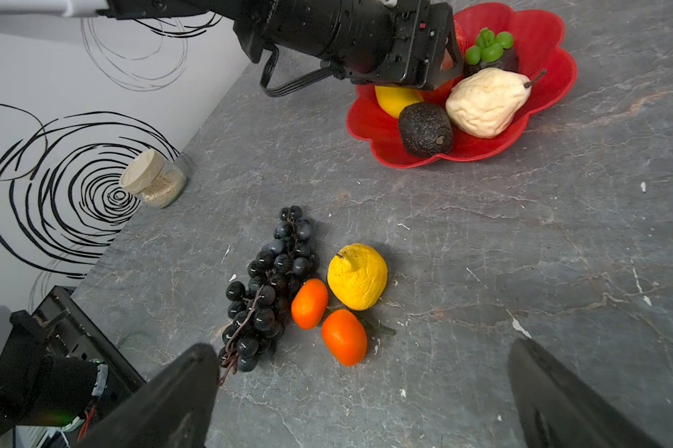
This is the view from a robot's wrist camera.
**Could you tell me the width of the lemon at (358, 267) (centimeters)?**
5.3

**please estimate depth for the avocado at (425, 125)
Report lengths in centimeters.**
31.3

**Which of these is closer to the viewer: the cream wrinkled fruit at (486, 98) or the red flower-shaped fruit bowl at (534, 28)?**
cream wrinkled fruit

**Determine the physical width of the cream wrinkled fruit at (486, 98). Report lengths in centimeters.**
6.0

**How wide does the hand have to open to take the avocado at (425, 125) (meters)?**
0.055

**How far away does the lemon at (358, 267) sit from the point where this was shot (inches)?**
10.6

